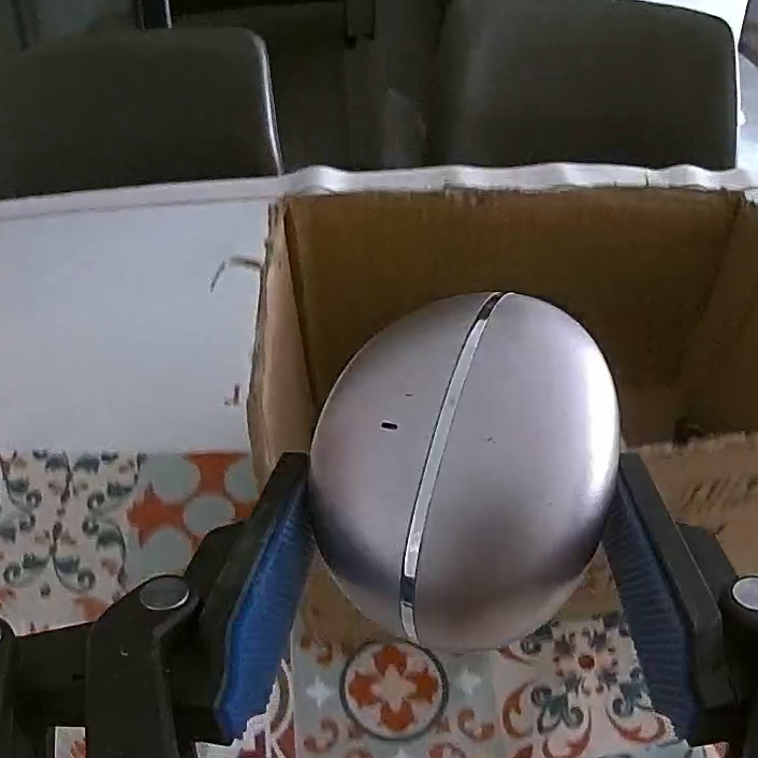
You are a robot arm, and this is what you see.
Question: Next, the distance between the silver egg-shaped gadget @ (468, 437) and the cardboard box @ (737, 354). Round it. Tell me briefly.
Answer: Roughly 27 centimeters in a straight line.

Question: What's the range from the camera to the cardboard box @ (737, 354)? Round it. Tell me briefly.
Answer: Looks like 33 centimeters.

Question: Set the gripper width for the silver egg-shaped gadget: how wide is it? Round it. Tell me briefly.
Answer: Close to 5 centimeters.

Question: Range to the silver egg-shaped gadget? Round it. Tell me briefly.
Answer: It's 10 centimeters away.

